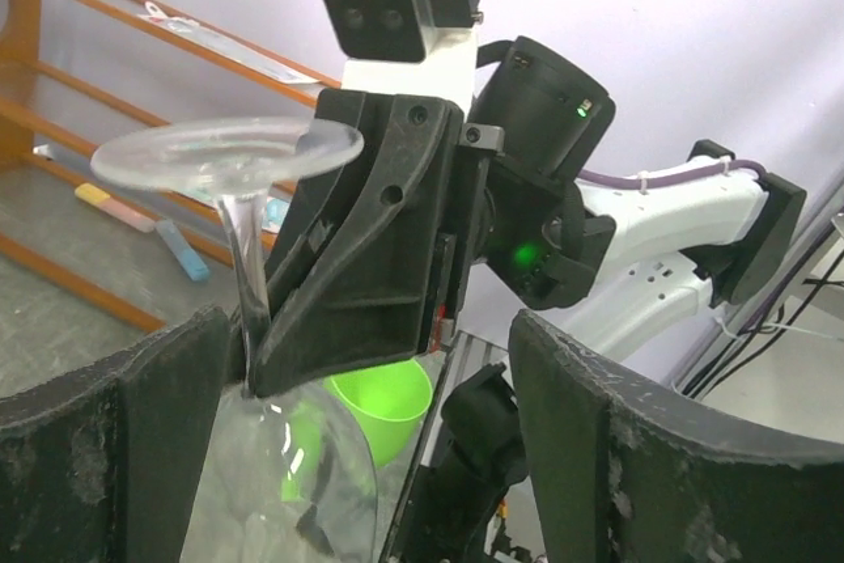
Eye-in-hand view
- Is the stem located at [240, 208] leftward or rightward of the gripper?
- For the stem located at [240, 208], it's left.
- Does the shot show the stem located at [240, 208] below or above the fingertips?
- In the shot, the stem located at [240, 208] is above the fingertips.
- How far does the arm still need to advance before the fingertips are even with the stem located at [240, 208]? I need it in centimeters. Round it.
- I'd say 2 cm.
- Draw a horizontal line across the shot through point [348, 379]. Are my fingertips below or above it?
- In the shot, the fingertips are above point [348, 379].
